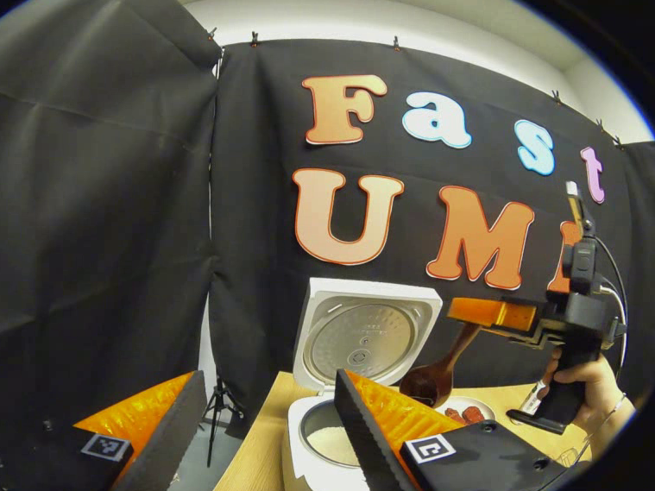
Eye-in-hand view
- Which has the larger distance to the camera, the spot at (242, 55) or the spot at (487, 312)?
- the spot at (242, 55)
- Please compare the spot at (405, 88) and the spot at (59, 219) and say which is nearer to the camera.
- the spot at (59, 219)
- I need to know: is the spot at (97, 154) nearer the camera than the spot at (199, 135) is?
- Yep.
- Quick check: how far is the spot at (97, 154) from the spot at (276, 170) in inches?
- 22.9 in or so.
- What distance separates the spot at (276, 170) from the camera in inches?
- Close to 34.6 in.
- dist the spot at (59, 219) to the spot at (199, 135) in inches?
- It's about 22.6 in.
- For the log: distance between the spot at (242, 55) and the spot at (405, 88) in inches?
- Around 24.9 in, point to point.
